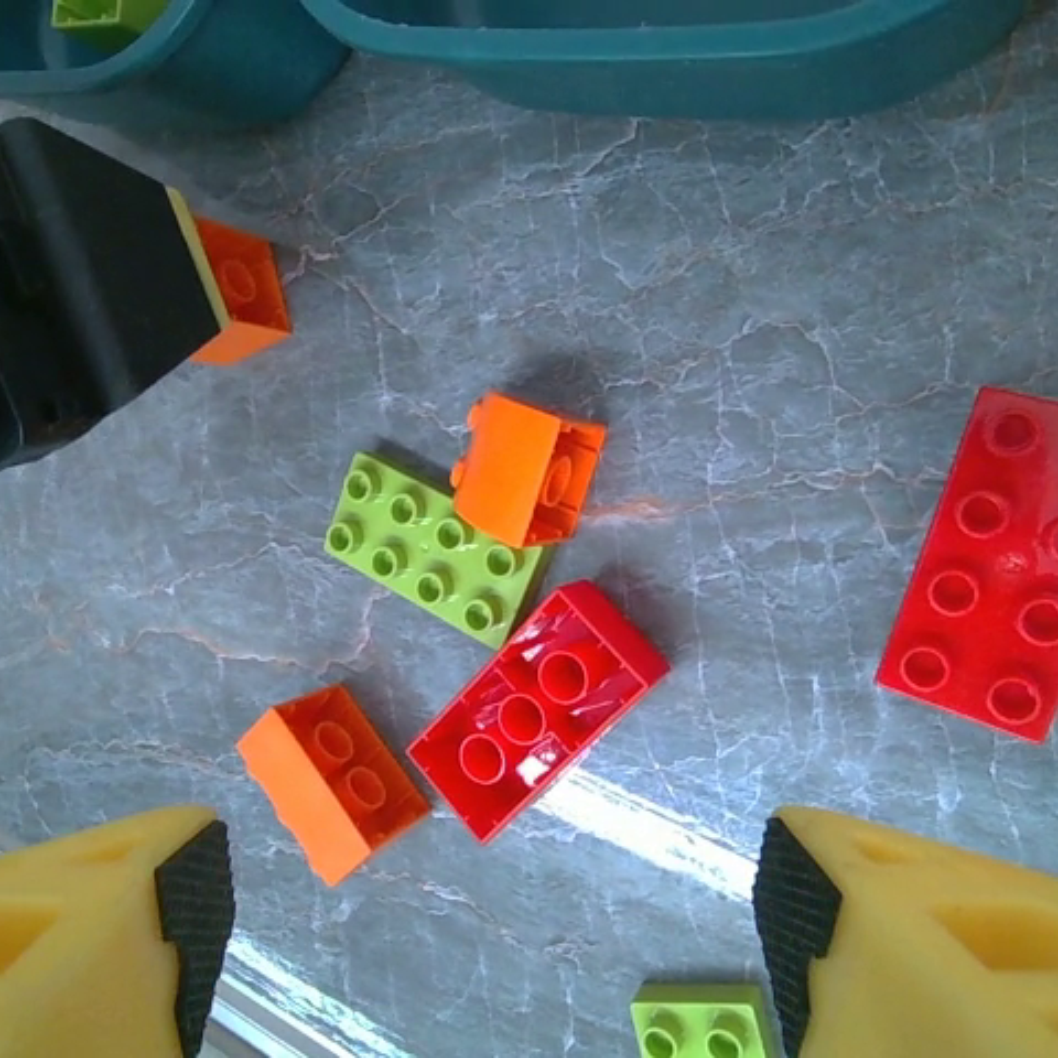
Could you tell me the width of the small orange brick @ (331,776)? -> Something like 3.6 cm.
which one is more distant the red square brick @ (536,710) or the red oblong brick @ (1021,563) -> Farther: the red square brick
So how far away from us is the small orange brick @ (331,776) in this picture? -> I'd say 23.2 cm.
